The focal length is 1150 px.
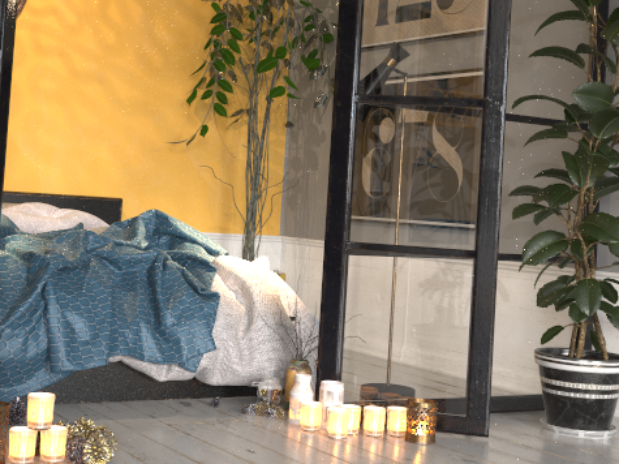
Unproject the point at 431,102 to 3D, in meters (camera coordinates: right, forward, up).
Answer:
(0.45, 4.25, 0.48)

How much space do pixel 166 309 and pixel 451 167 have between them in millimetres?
1210

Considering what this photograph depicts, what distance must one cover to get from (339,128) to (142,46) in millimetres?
2753

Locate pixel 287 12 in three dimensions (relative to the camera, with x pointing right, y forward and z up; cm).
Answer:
(-13, 678, 131)

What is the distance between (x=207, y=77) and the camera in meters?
6.99

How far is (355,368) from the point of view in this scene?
14.2 feet

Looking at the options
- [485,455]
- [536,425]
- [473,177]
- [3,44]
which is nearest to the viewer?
[3,44]

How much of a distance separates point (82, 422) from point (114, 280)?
3.42ft

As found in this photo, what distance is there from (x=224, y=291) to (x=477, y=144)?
1.19 metres

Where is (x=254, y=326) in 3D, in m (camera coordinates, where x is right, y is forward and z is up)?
(-0.22, 4.63, -0.37)

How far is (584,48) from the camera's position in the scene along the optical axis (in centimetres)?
458

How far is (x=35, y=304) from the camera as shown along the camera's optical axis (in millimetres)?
4196

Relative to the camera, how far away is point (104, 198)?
6.58 metres

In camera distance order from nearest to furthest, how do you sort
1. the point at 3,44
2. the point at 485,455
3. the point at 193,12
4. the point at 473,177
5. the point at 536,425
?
1. the point at 3,44
2. the point at 485,455
3. the point at 473,177
4. the point at 536,425
5. the point at 193,12

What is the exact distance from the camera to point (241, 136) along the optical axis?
7139 millimetres

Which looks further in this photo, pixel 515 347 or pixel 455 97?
pixel 515 347

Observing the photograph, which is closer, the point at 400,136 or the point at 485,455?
the point at 485,455

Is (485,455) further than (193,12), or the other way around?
(193,12)

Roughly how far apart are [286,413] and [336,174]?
3.09ft

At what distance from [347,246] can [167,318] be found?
2.44 ft

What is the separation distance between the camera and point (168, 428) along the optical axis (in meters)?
4.05

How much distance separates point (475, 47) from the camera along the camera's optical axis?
4222mm

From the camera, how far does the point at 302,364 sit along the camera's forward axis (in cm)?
452
